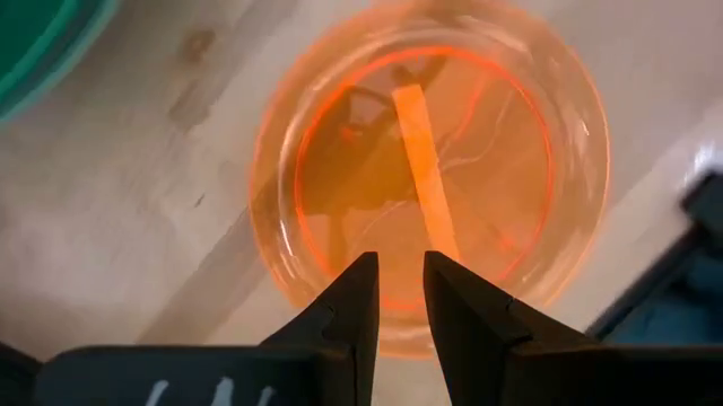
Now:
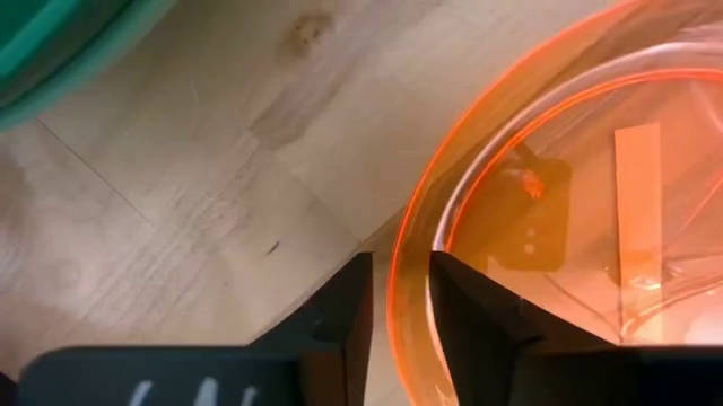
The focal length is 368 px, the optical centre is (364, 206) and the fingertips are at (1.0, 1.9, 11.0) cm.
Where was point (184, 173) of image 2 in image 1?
[123, 153]
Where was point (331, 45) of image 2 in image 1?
[217, 51]
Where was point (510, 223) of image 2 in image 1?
[344, 175]
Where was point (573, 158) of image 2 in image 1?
[372, 116]
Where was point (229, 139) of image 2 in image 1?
[153, 124]
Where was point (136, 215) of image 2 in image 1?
[89, 191]
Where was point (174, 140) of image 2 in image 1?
[111, 131]
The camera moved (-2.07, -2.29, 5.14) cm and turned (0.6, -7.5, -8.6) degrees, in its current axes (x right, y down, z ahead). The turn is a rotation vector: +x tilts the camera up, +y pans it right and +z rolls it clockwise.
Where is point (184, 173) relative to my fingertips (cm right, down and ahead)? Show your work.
In image 1: (123, 153)
Lens distortion: small
Corrected for the turn = (123, 153) rotated by (-0.6, 7.5, 8.6) degrees = (196, 131)
Shift in y = 131 − 173 = -42 px
Pixels from centre = 131 − 206 = -75 px
Depth = (focal length × move down − pixels from centre × move ahead) ÷ shift = (368 × (-2.29) − (-75) × 5.14) ÷ (-42) = (-842.72 − (-385.5)) ÷ (-42) = -457.22 ÷ (-42) = 10.9 cm
Right of the camera = (x − centre x) × depth ÷ focal length = (184 − 364) × 10.9 ÷ 368 = -5.3 cm
Down from the camera = (y − centre y) × depth ÷ focal length = (173 − 206) × 10.9 ÷ 368 = -1.0 cm
From the fingertips = (right, down, depth) − fingertips = (-5.3, -1.0, 10.9) − (1.0, 1.9, 11.0) = (-6.3, -2.9, -0.1) cm
Would closing now pinch that exact spot? no
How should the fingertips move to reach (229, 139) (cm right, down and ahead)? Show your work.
In image 1: (153, 124)
Lens distortion: small, but the point shifts too little to triangulate reliably
Depth by eye ≈ 10.4 cm
Right of the camera = (x − centre x) × depth ÷ focal length = (229 − 364) × 10.4 ÷ 368 = -3.8 cm
Down from the camera = (y − centre y) × depth ÷ focal length = (139 − 206) × 10.4 ÷ 368 = -1.9 cm
From the fingertips = (right, down, depth) − fingertips = (-3.8, -1.9, 10.4) − (1.0, 1.9, 11.0) = (-4.8, -3.8, -0.6) cm
Would closing now pinch that exact spot? no
